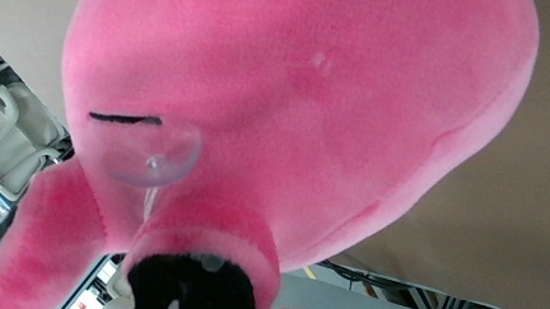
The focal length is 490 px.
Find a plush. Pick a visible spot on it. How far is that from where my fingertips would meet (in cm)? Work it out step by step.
Where the fingertips would meet: at (204, 288), depth ≈ 16.4 cm
Plush: at (294, 43), depth ≈ 12.5 cm
Forward = object depth − fingertip depth = 12.5 − 16.4 = -3.9 cm
Right of the fingertips ≈ 2.5 cm
Down from the fingertips ≈ -7.6 cm
Total distance = √(forward² + right² + down²) = √((-3.9)² + 2.5² + (-7.6)²) = 8.9 cm
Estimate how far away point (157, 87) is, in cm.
13.1
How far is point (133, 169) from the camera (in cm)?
13.6
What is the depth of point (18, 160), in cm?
221.9
